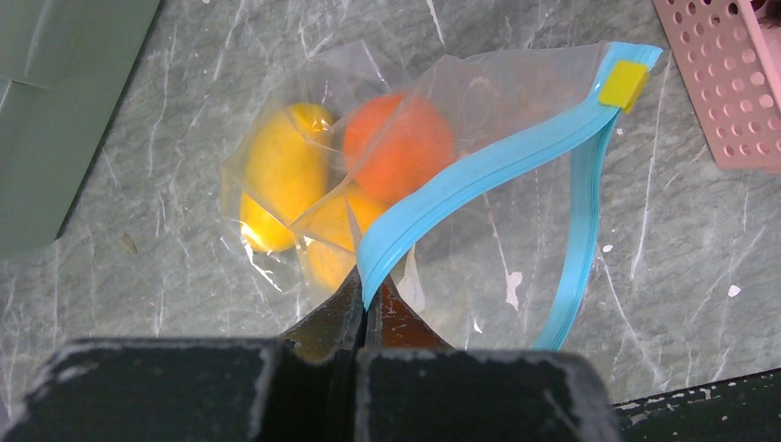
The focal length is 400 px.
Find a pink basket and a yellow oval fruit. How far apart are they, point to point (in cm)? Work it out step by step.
Pink basket: pixel (725, 48), depth ≈ 25.1 cm
Yellow oval fruit: pixel (285, 172), depth ≈ 30.1 cm
Offset across the image ≈ 30.1 cm
Depth offset = 30.1 − 25.1 = 5.0 cm
Total distance = √(offset across the image² + depth offset²) = √(30.1² + 5.0²) = 30.5 cm
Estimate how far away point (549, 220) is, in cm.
32.8
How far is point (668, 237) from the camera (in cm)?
32.1
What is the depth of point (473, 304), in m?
0.340
